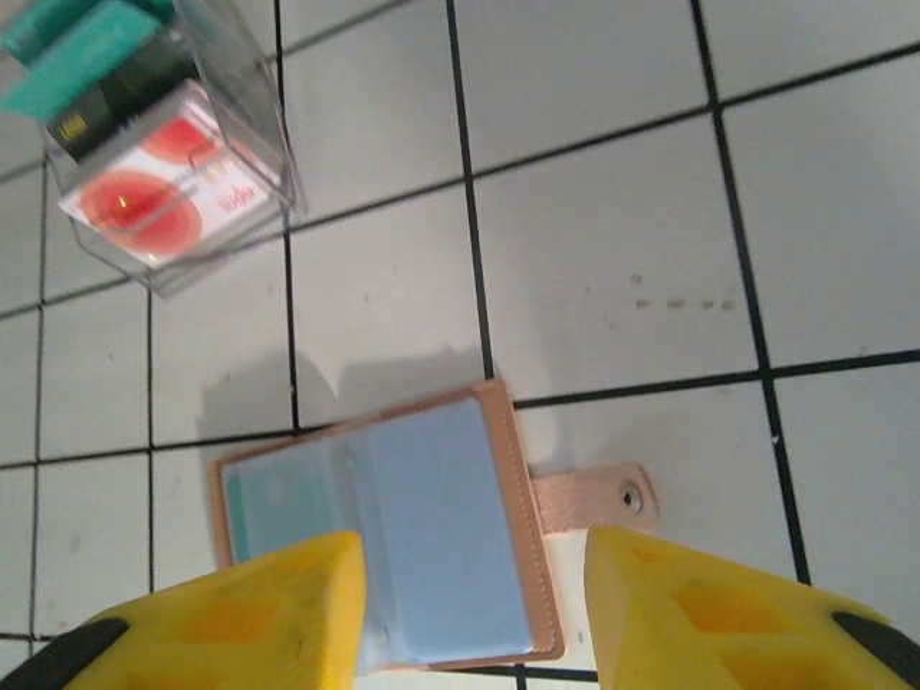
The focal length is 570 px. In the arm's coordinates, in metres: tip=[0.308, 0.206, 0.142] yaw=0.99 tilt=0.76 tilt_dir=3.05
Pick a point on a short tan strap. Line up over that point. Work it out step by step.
Short tan strap: pixel (580, 499)
Where the gripper would land: (614, 503)
Error right in the image ≈ -0.012 m
Error up in the image ≈ 0.002 m
Image right, in the arm's axes = (cos(yaw), sin(yaw)) = (cos(0.99), sin(0.99)) = (0.549, 0.836)
Image up, in the arm's axes = (-sin(yaw), cos(yaw)) = (-0.836, 0.549)
Move = error right × image right + error up × image up = -0.012 × (0.549, 0.836) + 0.002 × (-0.836, 0.549) = (-0.008, -0.009) m
Target = tip + move = (0.308, 0.206) + (-0.008, -0.009) = (0.300, 0.197) m
Length of the move = √((-0.008)² + (-0.009)²) = 0.012 m
Lined up to begin with (within 0.02 m)? 0.012 < 0.02, so yes
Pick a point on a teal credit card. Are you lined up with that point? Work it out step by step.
Teal credit card: pixel (112, 28)
Where the gripper would land: (614, 503)
Error right in the image ≈ -0.182 m
Error up in the image ≈ 0.203 m
Image right, in the arm's axes = (cos(yaw), sin(yaw)) = (cos(0.99), sin(0.99)) = (0.549, 0.836)
Image up, in the arm's axes = (-sin(yaw), cos(yaw)) = (-0.836, 0.549)
Move = error right × image right + error up × image up = -0.182 × (0.549, 0.836) + 0.203 × (-0.836, 0.549) = (-0.270, -0.041) m
Target = tip + move = (0.308, 0.206) + (-0.270, -0.041) = (0.038, 0.165) m
Length of the move = √((-0.270)² + (-0.041)²) = 0.273 m
Lined up (within 0.02 m)? 0.273 ≥ 0.02, so no
